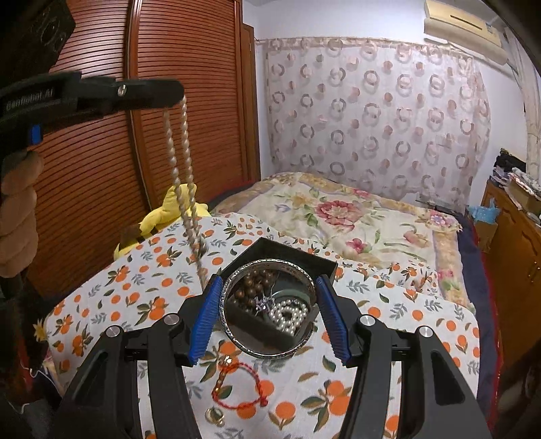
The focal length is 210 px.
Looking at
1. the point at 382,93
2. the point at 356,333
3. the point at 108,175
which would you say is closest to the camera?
the point at 356,333

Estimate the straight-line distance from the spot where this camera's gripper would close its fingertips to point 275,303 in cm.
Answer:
16.2

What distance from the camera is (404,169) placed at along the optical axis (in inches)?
62.72

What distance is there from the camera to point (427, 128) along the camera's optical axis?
1279 millimetres

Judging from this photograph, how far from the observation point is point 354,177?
6.299 feet

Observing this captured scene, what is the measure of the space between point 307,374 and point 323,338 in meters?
0.05

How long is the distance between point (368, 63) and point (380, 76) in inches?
6.38

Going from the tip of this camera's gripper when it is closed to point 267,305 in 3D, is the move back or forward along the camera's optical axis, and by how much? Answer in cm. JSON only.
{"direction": "forward", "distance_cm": 13.8}

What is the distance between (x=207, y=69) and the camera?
0.83 m

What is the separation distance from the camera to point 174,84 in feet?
0.31

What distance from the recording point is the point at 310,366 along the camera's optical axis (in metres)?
0.20

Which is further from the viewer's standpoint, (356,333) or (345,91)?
(345,91)

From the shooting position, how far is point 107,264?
71.7 cm

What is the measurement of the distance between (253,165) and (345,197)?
0.73 meters

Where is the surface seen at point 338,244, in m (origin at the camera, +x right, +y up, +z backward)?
(0.288, -0.068, -0.834)

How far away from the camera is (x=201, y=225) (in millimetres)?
477

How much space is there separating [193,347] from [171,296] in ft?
0.89

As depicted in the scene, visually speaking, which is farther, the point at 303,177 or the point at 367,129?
the point at 367,129

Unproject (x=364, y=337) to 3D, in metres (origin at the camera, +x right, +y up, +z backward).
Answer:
(0.038, -0.043, -0.068)

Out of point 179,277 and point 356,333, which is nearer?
point 356,333

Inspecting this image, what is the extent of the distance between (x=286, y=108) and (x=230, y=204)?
1.46 metres

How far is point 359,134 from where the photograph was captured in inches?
66.43

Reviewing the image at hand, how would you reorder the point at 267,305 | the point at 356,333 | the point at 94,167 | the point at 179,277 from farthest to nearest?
the point at 94,167 > the point at 179,277 > the point at 267,305 > the point at 356,333

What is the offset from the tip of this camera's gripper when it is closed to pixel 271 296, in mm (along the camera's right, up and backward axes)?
(1, -58, -148)

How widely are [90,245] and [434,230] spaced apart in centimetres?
166.2

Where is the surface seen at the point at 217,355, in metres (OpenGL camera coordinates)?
(-0.064, -0.158, -0.218)

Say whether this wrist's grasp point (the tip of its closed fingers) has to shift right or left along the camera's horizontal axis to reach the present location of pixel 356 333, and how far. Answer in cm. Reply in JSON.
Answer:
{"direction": "right", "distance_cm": 3.4}
